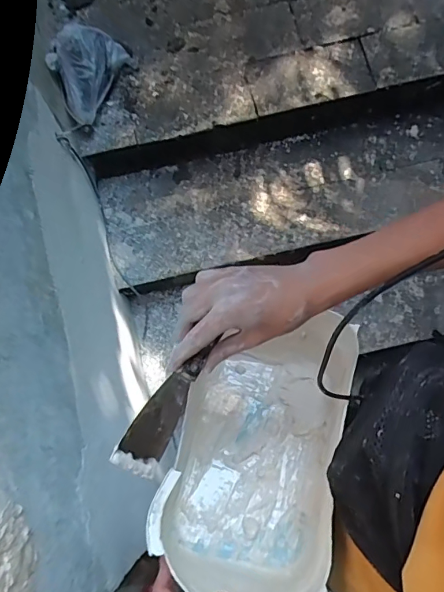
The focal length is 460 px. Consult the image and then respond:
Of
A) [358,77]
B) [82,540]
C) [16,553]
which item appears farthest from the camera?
[358,77]

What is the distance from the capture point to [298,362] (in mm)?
673

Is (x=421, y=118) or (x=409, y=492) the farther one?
(x=421, y=118)

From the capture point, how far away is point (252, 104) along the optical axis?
1.142 meters

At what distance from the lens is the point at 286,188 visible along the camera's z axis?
4.012ft

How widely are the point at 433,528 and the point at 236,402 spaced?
378mm

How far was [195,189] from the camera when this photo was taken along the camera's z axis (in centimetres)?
122.0

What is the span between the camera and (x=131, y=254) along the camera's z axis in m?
1.178

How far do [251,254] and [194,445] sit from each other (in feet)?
2.092

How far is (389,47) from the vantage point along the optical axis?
1.169 meters

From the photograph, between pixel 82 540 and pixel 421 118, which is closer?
pixel 82 540

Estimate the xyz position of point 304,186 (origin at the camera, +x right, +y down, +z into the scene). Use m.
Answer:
(0.217, -0.289, 1.220)

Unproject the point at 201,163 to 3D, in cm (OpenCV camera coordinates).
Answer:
(-5.5, -35.4, 123.9)

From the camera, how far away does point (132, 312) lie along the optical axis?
1.281 meters

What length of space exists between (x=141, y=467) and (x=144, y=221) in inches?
34.38

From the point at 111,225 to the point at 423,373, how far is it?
38.73 inches

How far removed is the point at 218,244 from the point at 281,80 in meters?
0.437

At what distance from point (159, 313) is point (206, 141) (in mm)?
482

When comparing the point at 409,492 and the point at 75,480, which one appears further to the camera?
the point at 75,480

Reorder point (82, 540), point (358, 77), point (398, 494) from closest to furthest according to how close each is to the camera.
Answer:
point (398, 494) → point (82, 540) → point (358, 77)

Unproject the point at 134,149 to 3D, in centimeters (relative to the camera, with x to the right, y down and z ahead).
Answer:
(-21.3, -35.6, 112.4)

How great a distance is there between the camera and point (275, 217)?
120.1 centimetres

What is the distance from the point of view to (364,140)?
4.068 feet
